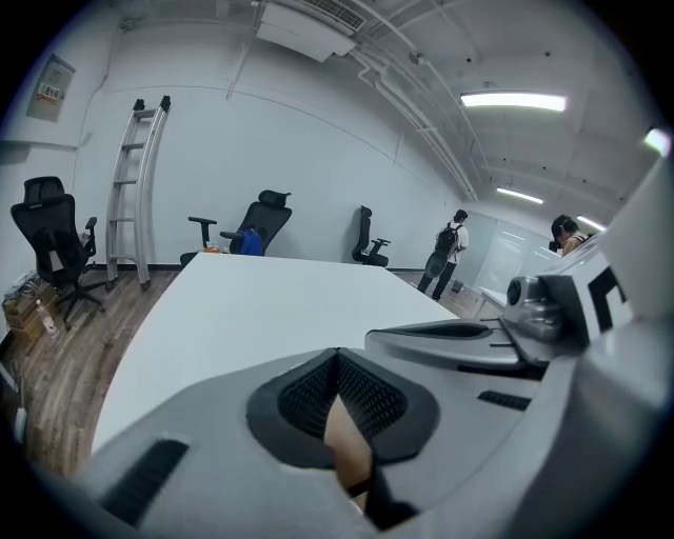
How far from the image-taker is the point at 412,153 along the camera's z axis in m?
2.562

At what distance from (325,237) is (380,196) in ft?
4.119

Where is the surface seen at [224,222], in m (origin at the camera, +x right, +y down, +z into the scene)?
(-1.304, -0.554, 1.611)

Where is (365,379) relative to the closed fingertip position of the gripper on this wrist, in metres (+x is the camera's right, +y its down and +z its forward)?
(0.008, 0.006, -0.035)

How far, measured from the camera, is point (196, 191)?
4.255 feet

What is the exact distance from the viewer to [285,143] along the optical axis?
1572 millimetres

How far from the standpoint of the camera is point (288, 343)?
240 millimetres

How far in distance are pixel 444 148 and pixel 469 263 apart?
376.0 cm

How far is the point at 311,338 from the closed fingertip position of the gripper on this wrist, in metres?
0.177

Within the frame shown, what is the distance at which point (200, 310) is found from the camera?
239mm

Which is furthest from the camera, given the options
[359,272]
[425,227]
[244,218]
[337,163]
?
[425,227]

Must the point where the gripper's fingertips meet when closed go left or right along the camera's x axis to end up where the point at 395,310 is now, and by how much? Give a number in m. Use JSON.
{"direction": "right", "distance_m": 0.160}

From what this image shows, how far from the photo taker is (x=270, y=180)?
5.520ft

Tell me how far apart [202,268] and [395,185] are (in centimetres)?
317.1

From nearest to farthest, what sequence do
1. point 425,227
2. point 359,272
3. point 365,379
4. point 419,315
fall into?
point 365,379 < point 419,315 < point 359,272 < point 425,227

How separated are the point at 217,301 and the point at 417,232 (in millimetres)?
4112

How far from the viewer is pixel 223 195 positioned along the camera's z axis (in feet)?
4.860

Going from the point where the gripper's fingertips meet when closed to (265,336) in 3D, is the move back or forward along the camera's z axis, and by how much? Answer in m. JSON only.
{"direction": "forward", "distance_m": 0.131}

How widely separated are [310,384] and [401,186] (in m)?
3.424

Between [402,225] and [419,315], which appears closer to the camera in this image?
[419,315]

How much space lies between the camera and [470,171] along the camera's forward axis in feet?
11.400

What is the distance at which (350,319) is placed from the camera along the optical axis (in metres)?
0.344

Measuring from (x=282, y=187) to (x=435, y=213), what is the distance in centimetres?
382.7

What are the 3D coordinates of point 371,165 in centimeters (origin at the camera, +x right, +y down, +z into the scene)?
(56.3, -167.9, 227.4)

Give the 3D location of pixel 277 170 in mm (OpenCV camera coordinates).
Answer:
(-704, -1201, 1670)

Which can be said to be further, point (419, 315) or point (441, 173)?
point (441, 173)

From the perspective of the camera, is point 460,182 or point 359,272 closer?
point 359,272
